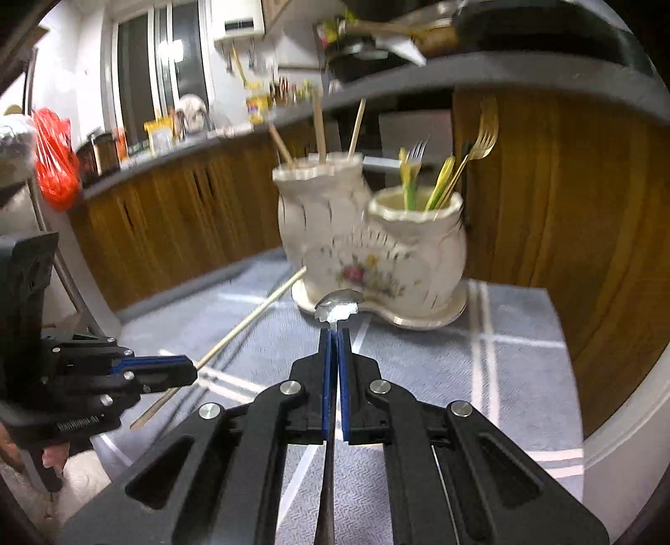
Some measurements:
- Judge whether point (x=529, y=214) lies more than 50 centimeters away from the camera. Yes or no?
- no
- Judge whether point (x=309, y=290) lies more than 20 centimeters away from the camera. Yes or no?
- yes
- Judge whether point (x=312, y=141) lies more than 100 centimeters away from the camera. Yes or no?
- no
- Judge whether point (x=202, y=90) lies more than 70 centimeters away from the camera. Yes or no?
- yes
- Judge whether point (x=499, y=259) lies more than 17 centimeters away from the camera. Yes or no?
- yes
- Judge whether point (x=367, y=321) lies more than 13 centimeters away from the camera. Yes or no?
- yes
